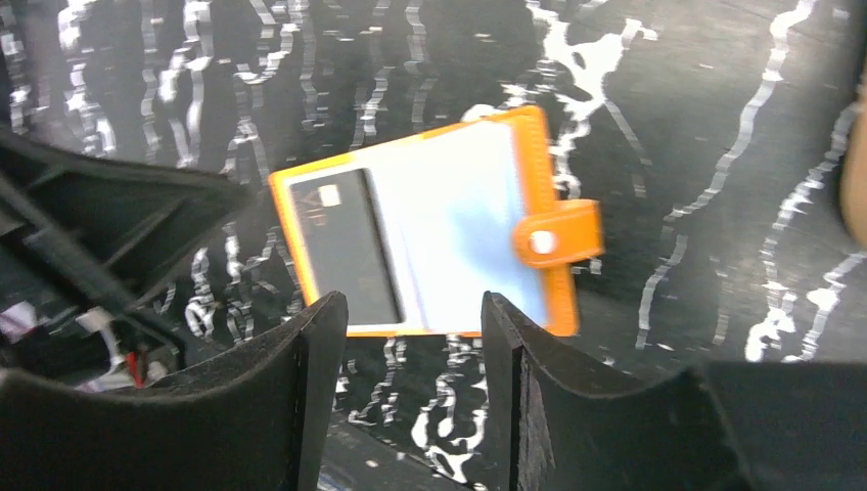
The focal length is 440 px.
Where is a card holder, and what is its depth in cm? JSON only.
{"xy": [480, 232], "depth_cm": 20.4}
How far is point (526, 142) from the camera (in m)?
0.186
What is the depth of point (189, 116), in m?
0.283
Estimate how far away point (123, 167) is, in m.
0.194
